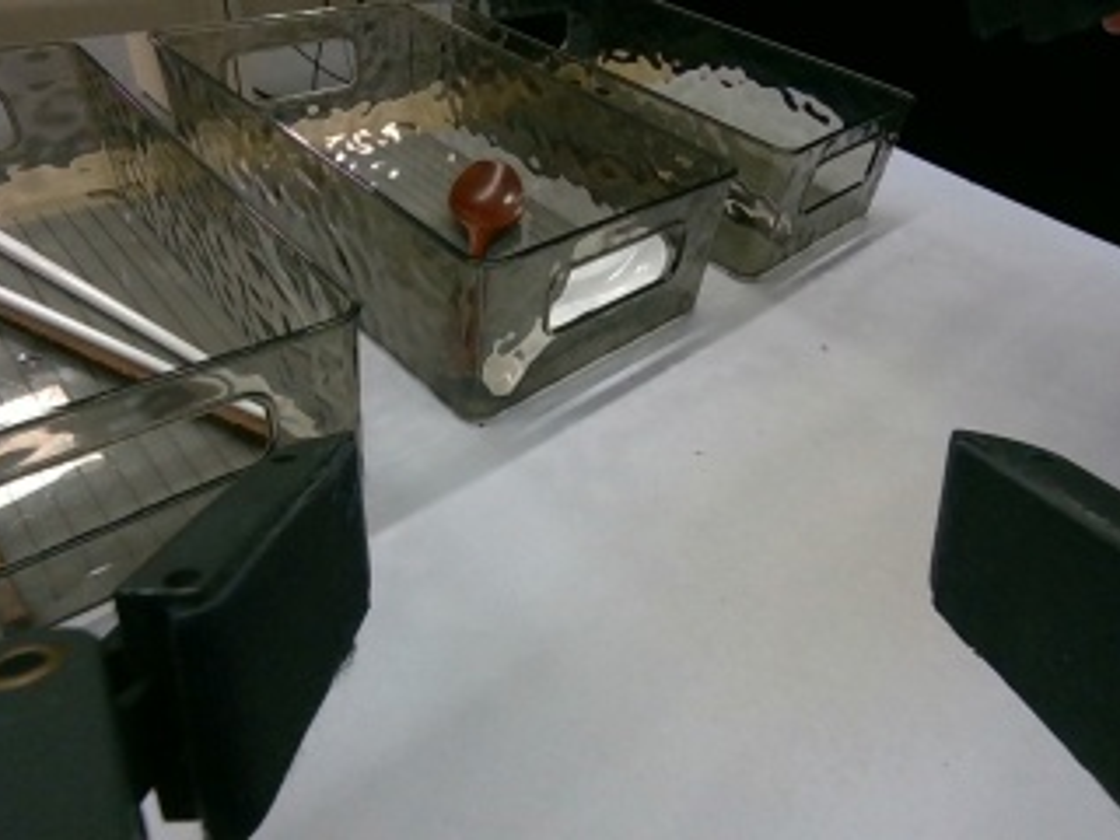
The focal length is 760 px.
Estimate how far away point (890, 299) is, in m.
0.43
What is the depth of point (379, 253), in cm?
30.0
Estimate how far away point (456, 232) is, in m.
0.41
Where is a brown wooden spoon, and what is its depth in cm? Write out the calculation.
Pixel: (484, 201)
Edge pixels: (462, 225), (514, 173)
Size in the image = sqrt((514 - 462)^2 + (225 - 173)^2) = 74 px
Physical size: about 4.0 cm
Depth = focal length * physical size / size in the image = 760 * 4.0 / 74 = 41.1 cm
